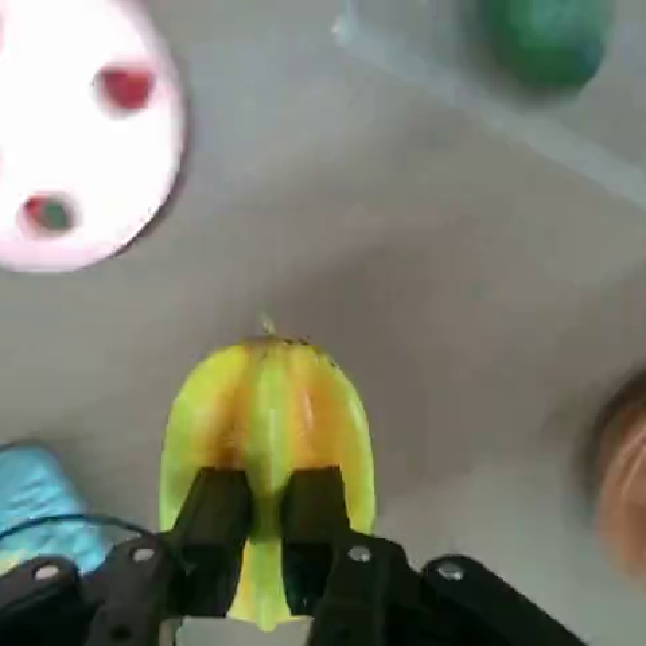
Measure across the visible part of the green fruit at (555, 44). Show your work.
Physical span ≈ 6.2 cm
Edges: (490, 44), (606, 44)
Span in the image = 606 − 490 = 116 px
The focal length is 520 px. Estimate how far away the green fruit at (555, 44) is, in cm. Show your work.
Depth = focal length × physical span ÷ span in the image = 520 × 6.2 ÷ 116 = 27.8 cm
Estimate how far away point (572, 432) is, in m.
0.471
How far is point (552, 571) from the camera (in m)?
0.529
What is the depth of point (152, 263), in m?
0.401
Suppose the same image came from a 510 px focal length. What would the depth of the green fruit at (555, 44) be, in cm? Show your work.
Depth = focal length × physical span ÷ span in the image = 510 × 6.2 ÷ 116 = 27.3 cm
